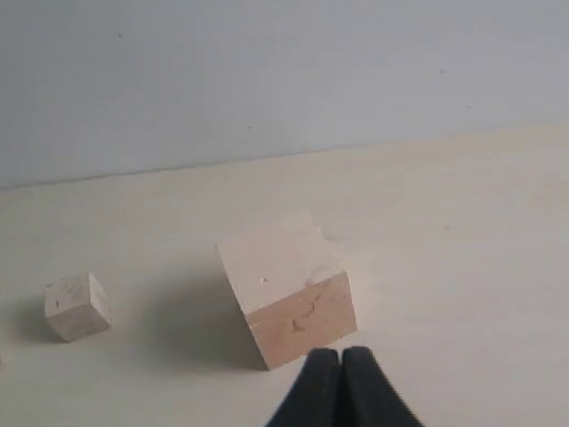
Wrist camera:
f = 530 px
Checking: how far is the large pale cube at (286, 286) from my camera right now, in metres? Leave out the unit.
0.385

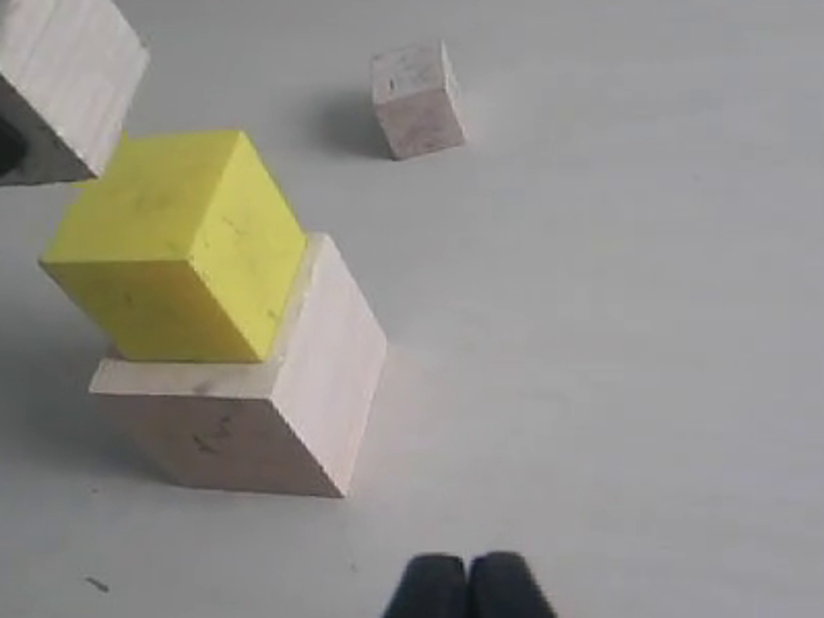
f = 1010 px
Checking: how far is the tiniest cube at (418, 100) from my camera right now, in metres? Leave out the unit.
0.518

